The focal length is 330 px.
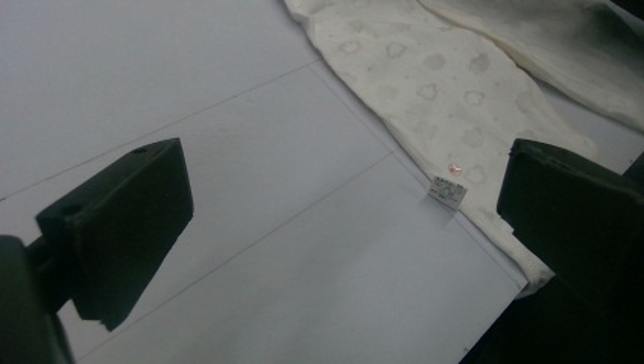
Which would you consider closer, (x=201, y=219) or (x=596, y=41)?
(x=201, y=219)

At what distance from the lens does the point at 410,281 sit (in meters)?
0.174

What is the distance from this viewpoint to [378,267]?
0.576 feet

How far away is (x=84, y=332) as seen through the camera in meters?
0.142

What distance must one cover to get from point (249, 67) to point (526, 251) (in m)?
0.213

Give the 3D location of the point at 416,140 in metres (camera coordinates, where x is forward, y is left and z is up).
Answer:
(0.219, -0.063, 0.028)

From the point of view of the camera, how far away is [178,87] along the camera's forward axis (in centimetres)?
21.6

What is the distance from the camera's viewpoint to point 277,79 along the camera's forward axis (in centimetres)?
23.2

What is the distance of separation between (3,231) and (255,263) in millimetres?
122

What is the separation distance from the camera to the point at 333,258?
6.87 inches

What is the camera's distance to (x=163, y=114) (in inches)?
8.03

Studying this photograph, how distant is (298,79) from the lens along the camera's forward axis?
0.234m

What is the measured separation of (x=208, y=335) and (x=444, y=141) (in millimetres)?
181

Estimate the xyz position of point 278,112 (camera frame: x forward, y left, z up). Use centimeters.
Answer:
(21.7, 2.9, 4.6)

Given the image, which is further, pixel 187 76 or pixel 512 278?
pixel 187 76

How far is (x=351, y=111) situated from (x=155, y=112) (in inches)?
4.96

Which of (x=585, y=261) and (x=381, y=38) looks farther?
(x=381, y=38)
